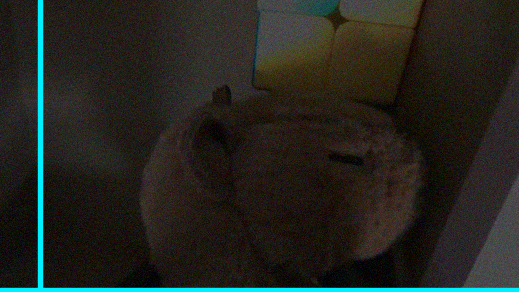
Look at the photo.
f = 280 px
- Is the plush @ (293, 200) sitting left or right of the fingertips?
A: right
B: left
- A
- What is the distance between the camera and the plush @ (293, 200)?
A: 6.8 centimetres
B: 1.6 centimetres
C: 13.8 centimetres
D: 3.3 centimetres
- A
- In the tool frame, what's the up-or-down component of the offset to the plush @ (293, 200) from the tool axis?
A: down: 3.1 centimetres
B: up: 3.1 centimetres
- B
